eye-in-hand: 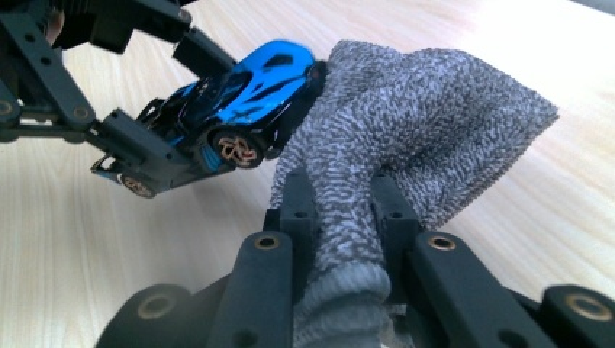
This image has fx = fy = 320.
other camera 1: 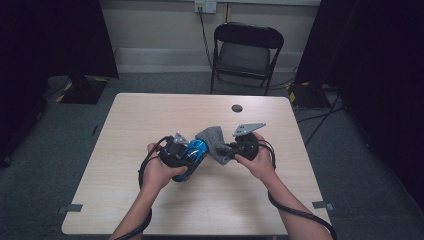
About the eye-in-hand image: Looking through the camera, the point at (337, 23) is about 368 mm away.
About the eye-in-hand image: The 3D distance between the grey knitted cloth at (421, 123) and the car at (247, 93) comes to 77 mm.
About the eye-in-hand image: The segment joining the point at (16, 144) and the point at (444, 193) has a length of 395 mm.
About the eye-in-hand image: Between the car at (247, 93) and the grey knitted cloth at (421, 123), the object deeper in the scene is the car.
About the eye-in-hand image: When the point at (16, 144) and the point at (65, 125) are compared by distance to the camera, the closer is the point at (65, 125).
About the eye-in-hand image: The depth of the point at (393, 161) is 110 mm.
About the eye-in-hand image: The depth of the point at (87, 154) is 289 mm.
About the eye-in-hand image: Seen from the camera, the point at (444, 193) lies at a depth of 113 mm.
